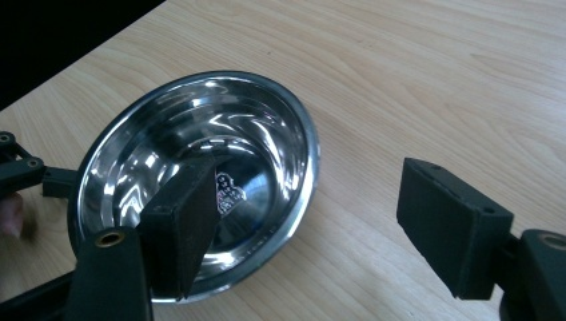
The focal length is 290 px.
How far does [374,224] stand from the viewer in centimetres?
16.4

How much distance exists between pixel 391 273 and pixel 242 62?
206 millimetres

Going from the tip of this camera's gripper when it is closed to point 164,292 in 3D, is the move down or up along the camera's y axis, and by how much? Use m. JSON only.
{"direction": "down", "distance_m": 0.026}

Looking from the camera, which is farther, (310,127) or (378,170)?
(378,170)

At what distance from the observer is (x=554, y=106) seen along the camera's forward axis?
7.26 inches

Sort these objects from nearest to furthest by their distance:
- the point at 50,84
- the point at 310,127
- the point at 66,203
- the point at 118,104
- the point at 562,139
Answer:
1. the point at 310,127
2. the point at 562,139
3. the point at 66,203
4. the point at 118,104
5. the point at 50,84

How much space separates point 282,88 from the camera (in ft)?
0.551

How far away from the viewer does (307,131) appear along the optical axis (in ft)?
0.489

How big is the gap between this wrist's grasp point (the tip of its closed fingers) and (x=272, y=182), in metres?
0.076

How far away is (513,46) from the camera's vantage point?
0.217 metres

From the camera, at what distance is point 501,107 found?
0.625 feet

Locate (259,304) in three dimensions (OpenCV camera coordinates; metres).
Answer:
(-0.012, 0.076, 0.152)

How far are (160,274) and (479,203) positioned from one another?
3.12 inches

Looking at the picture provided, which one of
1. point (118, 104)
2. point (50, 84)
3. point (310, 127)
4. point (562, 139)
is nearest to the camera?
point (310, 127)

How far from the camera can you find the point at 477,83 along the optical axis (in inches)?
8.03

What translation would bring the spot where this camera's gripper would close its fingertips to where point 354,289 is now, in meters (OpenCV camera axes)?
(0.028, 0.060, 0.036)

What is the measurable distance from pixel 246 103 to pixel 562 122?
0.196 m

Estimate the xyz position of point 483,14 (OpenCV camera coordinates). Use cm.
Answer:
(16.8, -12.2, 24.1)

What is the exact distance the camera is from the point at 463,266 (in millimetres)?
72

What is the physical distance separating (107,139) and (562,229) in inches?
9.94

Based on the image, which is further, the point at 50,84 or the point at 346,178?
the point at 50,84

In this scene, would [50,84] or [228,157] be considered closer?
[228,157]

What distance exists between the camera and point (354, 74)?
0.751 feet

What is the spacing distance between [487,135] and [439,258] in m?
0.138

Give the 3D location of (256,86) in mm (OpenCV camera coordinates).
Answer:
(-15, -44, 175)

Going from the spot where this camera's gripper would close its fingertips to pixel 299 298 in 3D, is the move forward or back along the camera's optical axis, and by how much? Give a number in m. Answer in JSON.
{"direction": "forward", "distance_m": 0.038}

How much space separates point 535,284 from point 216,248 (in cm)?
14.8
